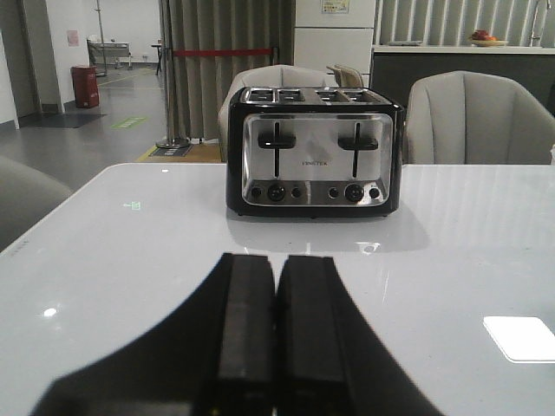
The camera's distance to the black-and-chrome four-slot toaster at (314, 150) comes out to twenty-four inches.
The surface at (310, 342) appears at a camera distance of three inches.
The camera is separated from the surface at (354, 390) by three inches.
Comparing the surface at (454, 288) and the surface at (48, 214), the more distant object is the surface at (48, 214).
